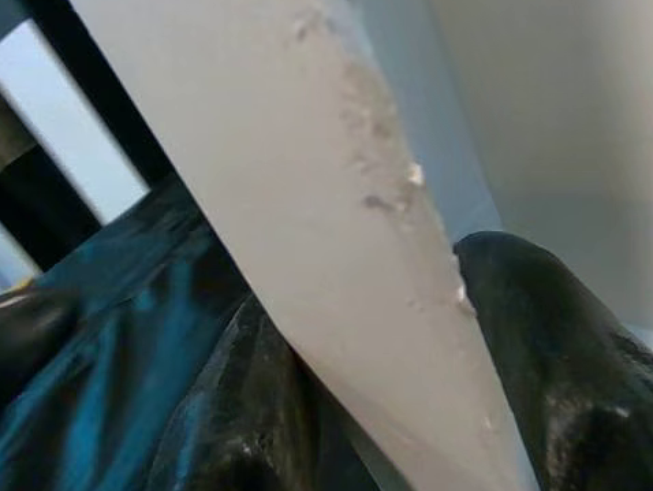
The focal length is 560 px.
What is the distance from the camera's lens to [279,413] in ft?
0.205

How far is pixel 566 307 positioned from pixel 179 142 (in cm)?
5.0

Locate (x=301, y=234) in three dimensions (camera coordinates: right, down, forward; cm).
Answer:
(-0.3, -0.1, 6.1)

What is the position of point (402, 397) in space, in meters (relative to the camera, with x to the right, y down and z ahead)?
(0.009, 0.018, 0.066)

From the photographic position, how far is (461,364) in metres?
0.062

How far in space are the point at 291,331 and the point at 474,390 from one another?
23 millimetres

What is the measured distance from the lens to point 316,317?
66 millimetres

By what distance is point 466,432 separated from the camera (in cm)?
6.5

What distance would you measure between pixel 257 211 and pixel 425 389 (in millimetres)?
28

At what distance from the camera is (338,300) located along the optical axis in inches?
2.49

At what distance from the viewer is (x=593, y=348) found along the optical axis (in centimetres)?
6.2

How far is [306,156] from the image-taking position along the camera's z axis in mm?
56

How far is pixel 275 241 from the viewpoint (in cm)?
6.3

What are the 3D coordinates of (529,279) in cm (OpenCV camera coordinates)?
(2.6, 0.4, 6.9)

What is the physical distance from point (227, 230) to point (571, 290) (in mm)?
43

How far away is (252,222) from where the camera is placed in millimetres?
63

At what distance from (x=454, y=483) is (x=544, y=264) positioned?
3.0 cm
